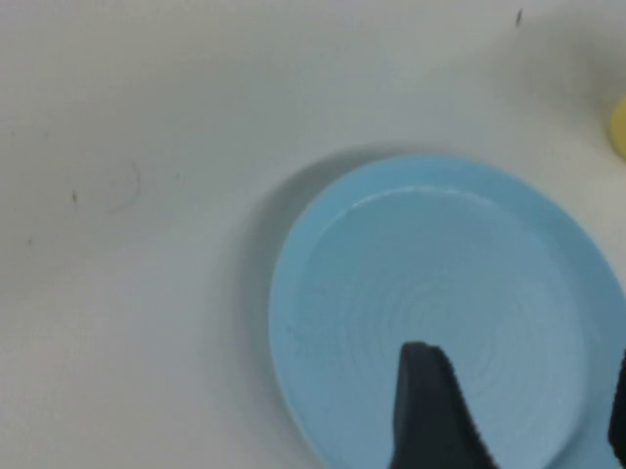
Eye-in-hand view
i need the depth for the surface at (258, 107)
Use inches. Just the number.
12.4

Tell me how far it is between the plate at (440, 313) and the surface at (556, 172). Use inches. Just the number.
4.7

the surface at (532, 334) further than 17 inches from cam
No

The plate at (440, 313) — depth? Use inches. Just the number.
11.4

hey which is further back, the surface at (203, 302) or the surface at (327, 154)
surface at (327, 154)

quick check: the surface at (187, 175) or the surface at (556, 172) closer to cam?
surface at (187, 175)

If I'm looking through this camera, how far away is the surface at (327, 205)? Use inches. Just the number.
11.5

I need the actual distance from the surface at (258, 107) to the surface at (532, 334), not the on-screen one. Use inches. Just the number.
7.1

